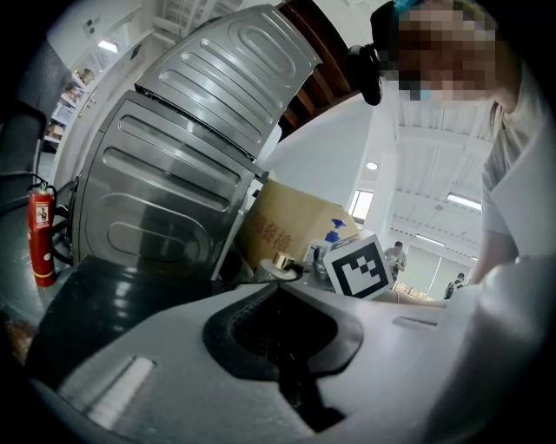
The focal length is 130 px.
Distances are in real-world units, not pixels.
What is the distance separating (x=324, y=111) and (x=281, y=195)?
5.095 ft

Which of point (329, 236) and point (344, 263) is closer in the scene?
point (344, 263)

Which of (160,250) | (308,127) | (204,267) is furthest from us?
(308,127)

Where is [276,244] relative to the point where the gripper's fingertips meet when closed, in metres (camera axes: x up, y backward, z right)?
(-0.055, -0.459, -0.013)

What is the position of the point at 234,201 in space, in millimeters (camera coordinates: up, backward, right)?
(69, -460, -156)

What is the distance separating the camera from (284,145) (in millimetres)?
1897

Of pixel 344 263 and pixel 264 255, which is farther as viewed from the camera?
pixel 264 255

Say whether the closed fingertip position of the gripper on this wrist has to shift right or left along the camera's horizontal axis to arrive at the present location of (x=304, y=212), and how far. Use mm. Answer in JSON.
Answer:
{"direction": "right", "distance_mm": 101}

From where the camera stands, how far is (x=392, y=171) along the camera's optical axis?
4.996 feet

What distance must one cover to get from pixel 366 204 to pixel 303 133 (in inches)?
131.59

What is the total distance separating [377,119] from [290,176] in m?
1.415

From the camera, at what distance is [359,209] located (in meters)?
3.904

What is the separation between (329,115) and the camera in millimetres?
1437

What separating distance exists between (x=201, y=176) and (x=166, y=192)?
0.116 metres

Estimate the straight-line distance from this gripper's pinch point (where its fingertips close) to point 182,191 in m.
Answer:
0.396

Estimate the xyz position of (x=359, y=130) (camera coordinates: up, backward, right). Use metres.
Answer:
(0.963, -1.098, 0.868)

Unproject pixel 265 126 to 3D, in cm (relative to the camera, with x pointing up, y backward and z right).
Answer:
(36.4, -43.8, -4.7)

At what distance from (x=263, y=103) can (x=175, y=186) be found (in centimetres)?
43.5

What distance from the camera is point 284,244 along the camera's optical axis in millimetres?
544

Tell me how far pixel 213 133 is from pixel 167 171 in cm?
18.0

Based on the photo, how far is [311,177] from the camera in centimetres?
135.6

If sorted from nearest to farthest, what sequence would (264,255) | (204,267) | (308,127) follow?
(204,267)
(264,255)
(308,127)

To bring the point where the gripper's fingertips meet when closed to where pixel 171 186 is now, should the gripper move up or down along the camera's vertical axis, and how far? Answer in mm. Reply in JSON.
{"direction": "up", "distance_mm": 151}

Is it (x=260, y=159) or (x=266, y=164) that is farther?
(x=266, y=164)

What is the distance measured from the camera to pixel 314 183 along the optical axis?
131.2 centimetres

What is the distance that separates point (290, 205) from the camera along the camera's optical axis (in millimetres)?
582

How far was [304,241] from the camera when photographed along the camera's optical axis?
1.609 feet
